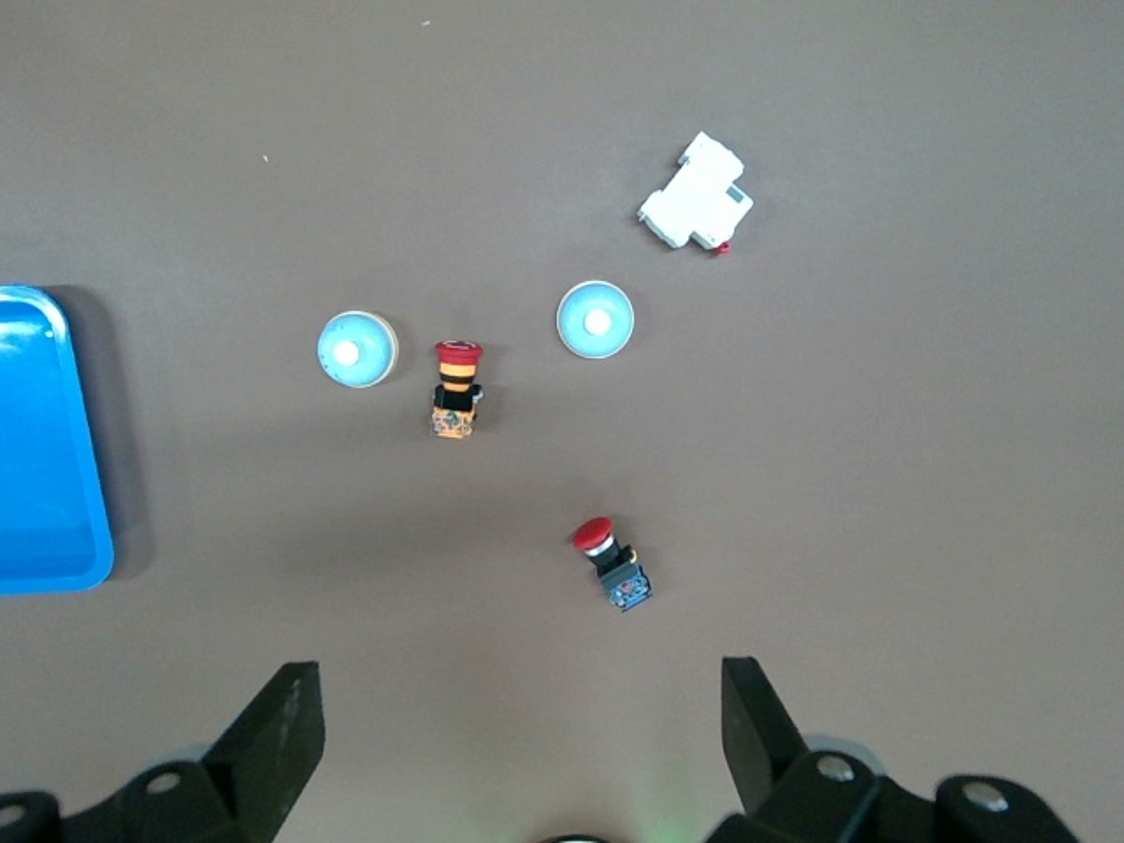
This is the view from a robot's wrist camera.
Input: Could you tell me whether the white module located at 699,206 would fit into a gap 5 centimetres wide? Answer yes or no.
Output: No
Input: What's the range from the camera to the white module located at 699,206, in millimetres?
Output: It's 520 millimetres away.
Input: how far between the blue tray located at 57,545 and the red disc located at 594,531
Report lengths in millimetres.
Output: roughly 486 millimetres
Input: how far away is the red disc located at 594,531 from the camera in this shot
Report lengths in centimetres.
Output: 58.3 centimetres from the camera.
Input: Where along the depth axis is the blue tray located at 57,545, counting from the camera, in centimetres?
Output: 60.9 centimetres or so.
